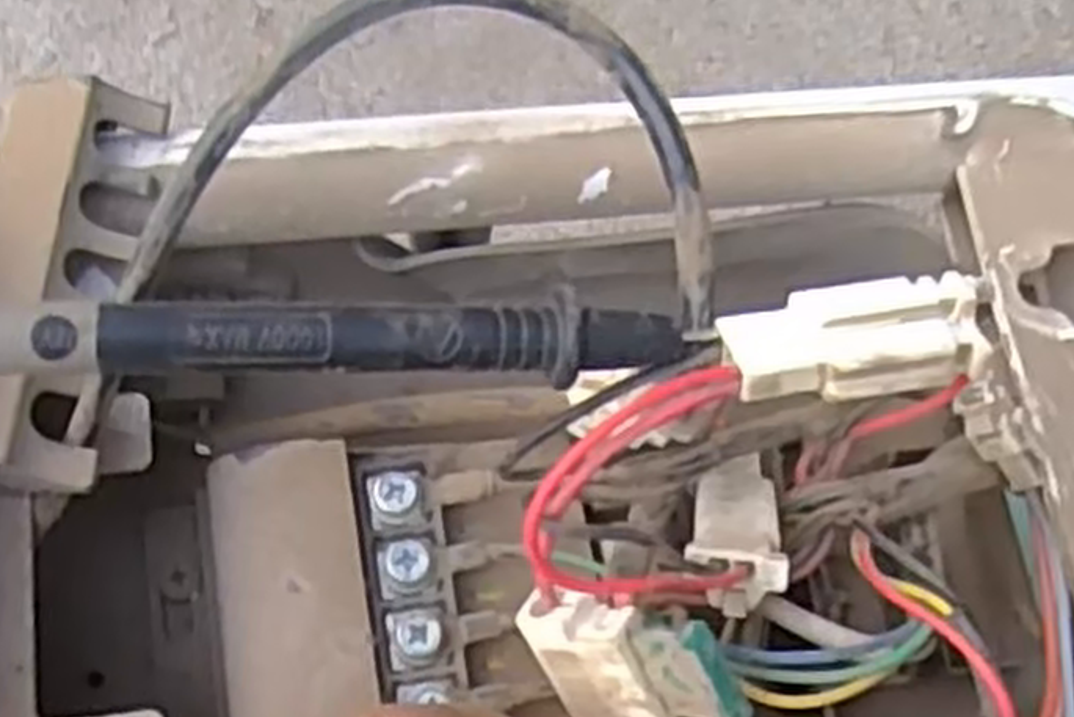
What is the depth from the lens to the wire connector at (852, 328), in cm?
17.9
